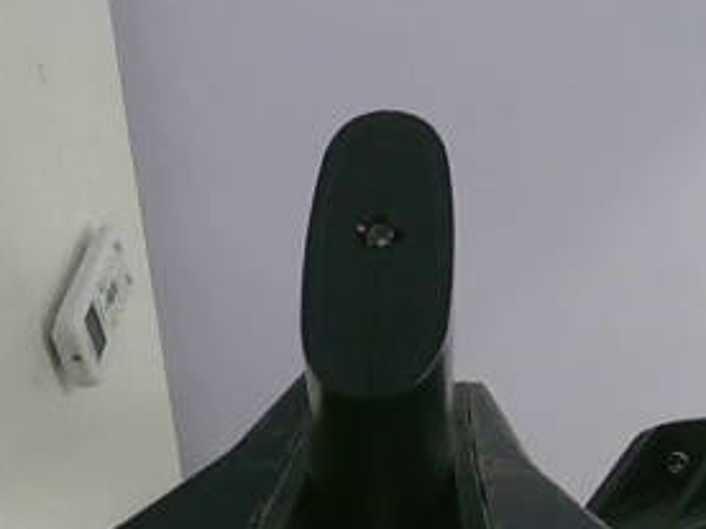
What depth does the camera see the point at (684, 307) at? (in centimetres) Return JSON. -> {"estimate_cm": 83.9}
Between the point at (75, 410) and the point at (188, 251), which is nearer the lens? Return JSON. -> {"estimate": "point at (75, 410)"}
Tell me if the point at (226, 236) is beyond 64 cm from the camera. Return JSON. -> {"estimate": true}
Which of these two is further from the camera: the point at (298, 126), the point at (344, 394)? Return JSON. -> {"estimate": "point at (298, 126)"}
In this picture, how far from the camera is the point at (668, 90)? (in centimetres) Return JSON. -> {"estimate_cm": 84.0}
